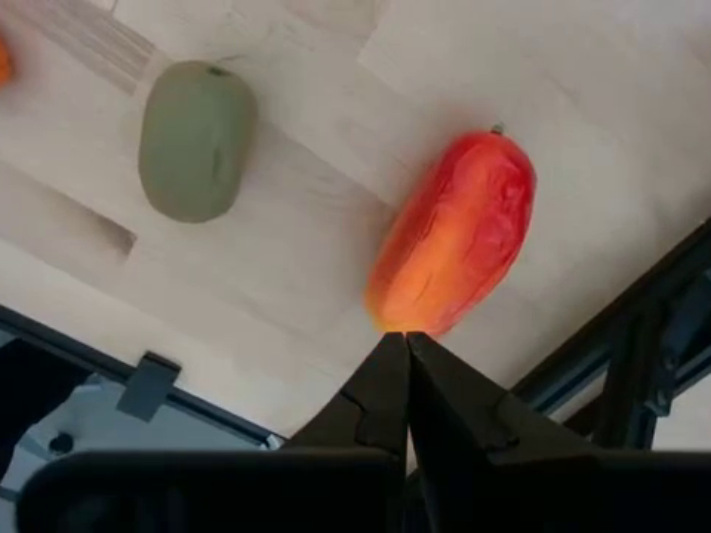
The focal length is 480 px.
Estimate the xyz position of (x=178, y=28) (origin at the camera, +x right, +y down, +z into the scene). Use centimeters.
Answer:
(-7.9, -10.5, 21.1)

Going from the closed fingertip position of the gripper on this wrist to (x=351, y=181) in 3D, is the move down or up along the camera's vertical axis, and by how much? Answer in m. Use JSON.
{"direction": "up", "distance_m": 0.063}

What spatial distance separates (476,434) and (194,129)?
0.17 metres

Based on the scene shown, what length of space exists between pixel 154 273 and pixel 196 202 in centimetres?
8.6

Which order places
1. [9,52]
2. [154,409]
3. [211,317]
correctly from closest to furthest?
1. [9,52]
2. [211,317]
3. [154,409]

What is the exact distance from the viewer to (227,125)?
0.19m

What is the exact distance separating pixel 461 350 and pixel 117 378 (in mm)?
225

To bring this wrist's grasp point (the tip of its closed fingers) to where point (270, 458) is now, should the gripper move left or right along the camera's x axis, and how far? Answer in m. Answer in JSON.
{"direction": "left", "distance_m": 0.017}

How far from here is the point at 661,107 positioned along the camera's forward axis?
9.08 inches

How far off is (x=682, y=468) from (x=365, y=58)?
215mm

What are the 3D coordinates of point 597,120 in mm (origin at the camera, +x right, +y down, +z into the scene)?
(119, -72, 233)

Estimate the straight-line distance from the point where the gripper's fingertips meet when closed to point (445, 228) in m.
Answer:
0.11

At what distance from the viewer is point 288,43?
0.21 m

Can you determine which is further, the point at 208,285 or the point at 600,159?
the point at 208,285

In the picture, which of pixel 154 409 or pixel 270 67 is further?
pixel 154 409

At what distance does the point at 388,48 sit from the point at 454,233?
89 mm

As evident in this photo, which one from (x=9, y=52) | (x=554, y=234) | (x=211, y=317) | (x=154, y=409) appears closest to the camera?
(x=9, y=52)

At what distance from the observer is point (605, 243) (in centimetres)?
26.8

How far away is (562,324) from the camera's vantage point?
0.30 meters

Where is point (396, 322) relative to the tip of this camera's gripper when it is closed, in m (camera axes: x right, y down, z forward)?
(0.009, 0.008, 0.126)

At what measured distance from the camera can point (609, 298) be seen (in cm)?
28.7

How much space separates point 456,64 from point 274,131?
91mm

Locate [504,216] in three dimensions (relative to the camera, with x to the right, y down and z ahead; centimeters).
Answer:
(6.4, -2.1, 20.6)

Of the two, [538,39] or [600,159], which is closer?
[538,39]

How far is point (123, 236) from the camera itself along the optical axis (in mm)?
261

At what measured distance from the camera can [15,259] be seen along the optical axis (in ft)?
0.87

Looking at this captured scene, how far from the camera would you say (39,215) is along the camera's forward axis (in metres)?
0.25
